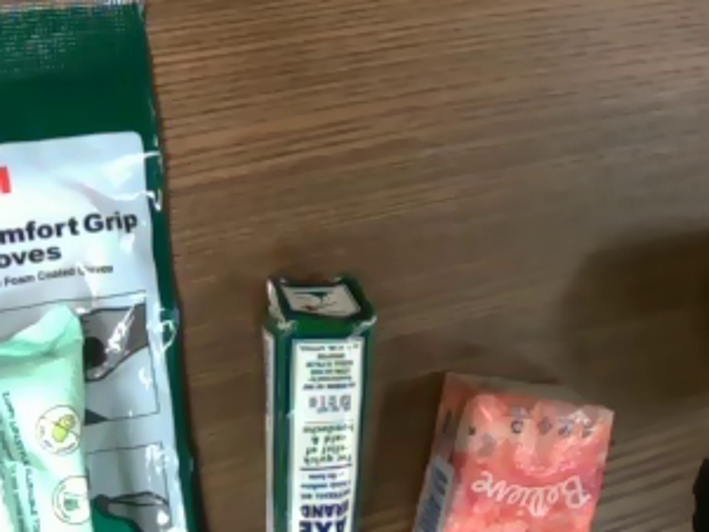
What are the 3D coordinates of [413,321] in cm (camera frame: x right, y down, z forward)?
(2.0, 1.9, 26.9)

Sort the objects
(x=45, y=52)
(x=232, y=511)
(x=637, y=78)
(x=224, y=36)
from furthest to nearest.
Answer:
(x=637, y=78)
(x=232, y=511)
(x=224, y=36)
(x=45, y=52)

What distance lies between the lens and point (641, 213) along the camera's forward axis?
0.290 metres

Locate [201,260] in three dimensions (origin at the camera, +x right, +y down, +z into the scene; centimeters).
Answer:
(-5.0, -0.2, 24.5)

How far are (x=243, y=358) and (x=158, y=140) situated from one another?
77mm

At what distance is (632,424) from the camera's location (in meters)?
0.301

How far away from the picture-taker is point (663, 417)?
12.02 inches

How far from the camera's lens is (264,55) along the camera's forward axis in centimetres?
24.2

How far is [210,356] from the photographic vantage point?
0.250 metres

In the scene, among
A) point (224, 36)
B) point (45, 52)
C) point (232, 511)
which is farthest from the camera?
point (232, 511)

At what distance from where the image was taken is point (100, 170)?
0.731 ft

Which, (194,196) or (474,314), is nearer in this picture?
(194,196)

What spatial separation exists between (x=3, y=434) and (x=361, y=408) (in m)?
0.101

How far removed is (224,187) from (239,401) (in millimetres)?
71

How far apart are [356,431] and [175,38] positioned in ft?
0.438

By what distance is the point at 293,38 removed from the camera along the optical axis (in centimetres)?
24.4

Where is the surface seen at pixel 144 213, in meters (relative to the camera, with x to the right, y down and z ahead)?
(-0.064, -0.016, 0.229)

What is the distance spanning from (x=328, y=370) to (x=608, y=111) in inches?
5.61

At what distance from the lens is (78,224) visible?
221 millimetres

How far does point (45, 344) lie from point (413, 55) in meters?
0.148

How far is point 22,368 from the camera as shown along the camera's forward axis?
20.0 cm

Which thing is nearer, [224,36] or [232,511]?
[224,36]
